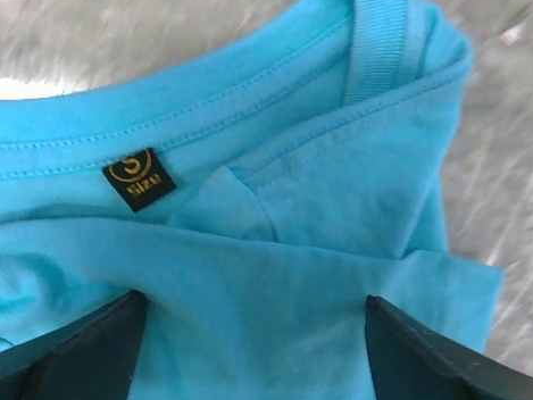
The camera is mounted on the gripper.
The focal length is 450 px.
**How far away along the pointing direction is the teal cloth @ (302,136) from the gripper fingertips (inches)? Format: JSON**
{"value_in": 1.4}

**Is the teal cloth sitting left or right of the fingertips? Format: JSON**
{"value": "right"}

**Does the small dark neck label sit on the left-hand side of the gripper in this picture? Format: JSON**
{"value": true}

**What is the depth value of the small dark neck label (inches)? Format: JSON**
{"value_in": 5.3}

